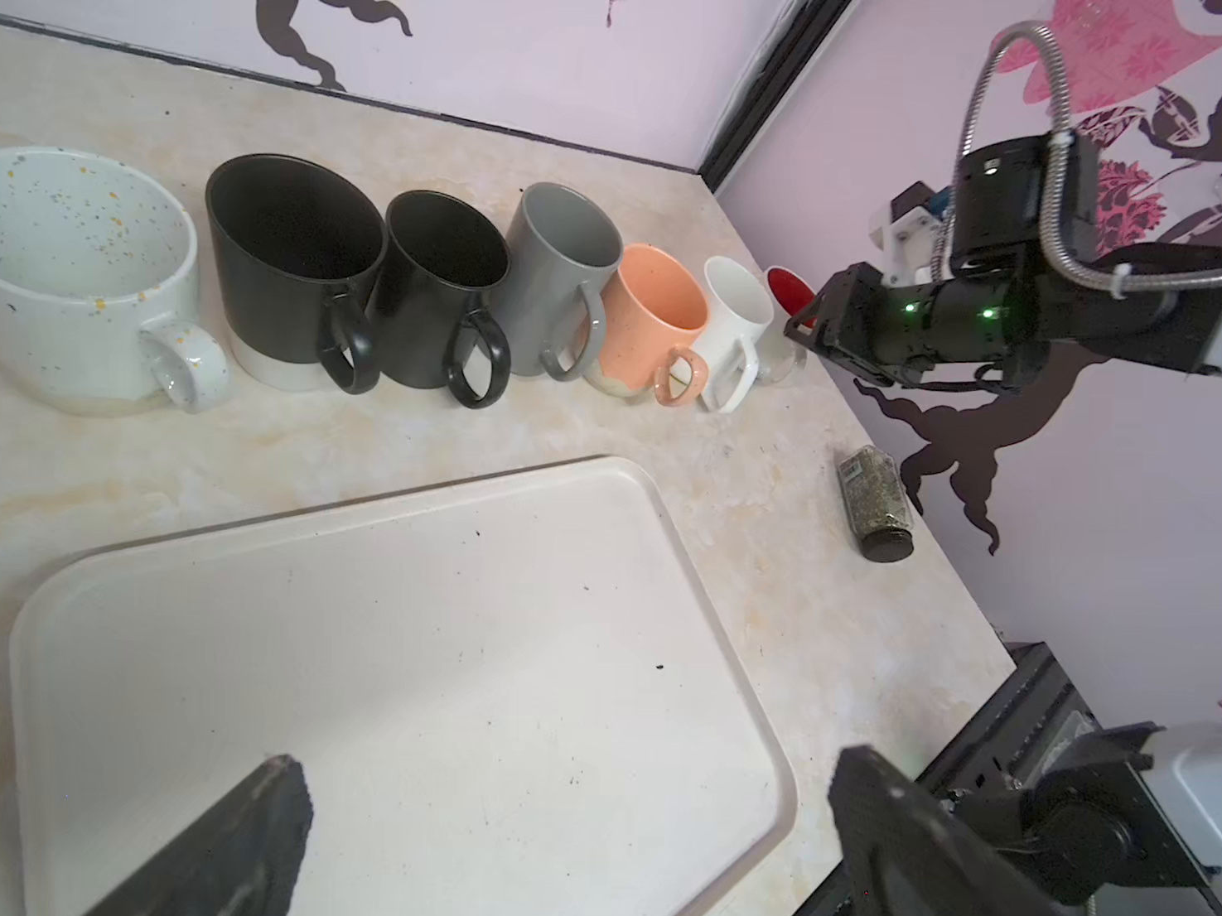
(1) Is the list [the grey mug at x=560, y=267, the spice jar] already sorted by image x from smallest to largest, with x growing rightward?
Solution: yes
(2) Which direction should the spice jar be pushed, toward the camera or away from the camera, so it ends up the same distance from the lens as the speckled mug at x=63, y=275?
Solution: toward the camera
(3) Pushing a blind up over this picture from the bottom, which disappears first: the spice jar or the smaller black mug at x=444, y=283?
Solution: the spice jar
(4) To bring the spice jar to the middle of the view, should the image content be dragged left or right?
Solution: left
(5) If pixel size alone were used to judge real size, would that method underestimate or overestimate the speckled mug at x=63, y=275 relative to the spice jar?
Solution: overestimate
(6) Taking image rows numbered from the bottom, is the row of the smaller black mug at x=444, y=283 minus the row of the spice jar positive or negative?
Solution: positive
